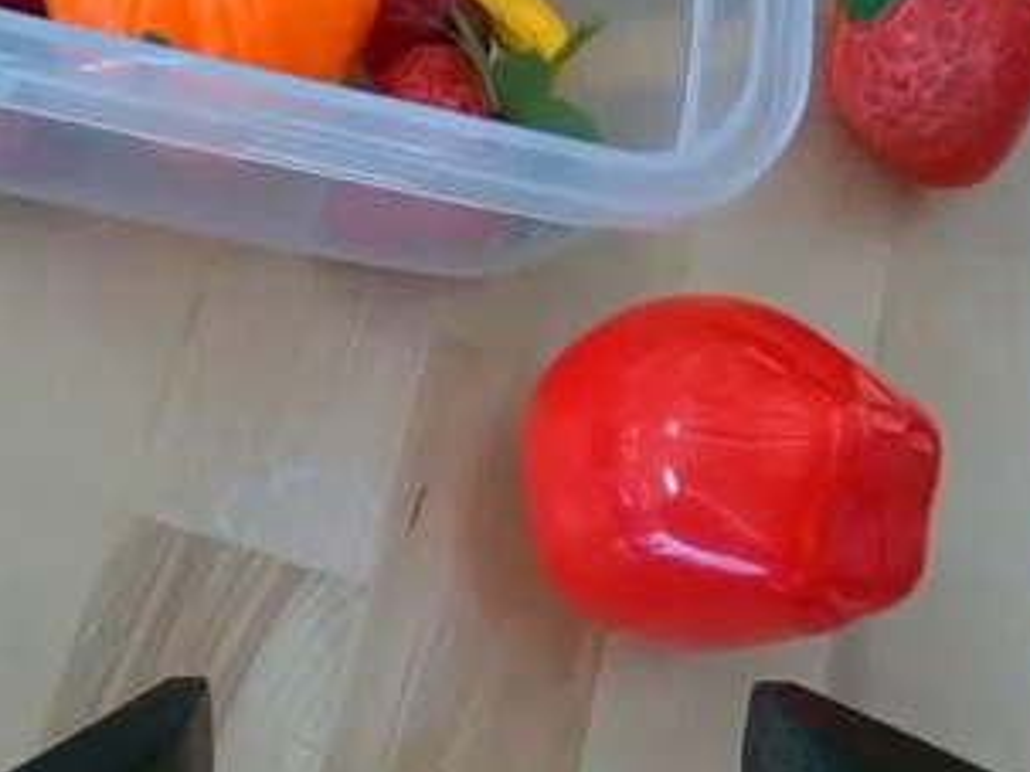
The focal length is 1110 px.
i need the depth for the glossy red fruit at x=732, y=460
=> 0.153 m.
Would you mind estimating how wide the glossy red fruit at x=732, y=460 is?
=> 0.059 m.
